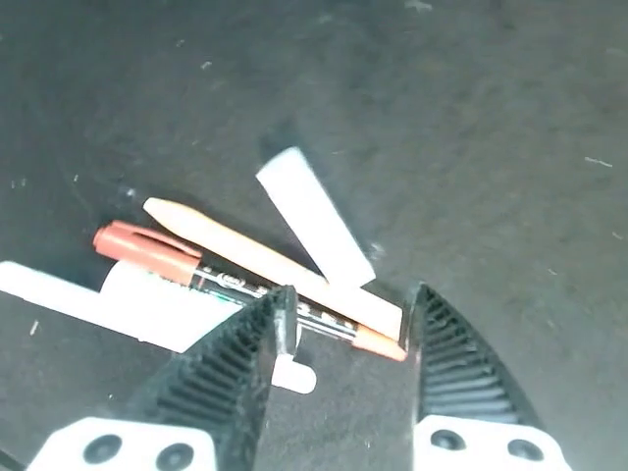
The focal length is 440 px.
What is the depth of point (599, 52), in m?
0.172
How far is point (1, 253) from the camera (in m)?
0.189
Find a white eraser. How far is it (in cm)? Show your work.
Position in the image: (288, 181)
Opposite edges: (274, 157), (359, 285)
Apparent size = √((359 − 274)² + (285 − 157)²) = 154 px
True size ≈ 6.7 cm
Depth = focal length × true size / apparent size = 440 × 6.7 / 154 = 19.1 cm
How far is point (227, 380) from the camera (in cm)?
9.7
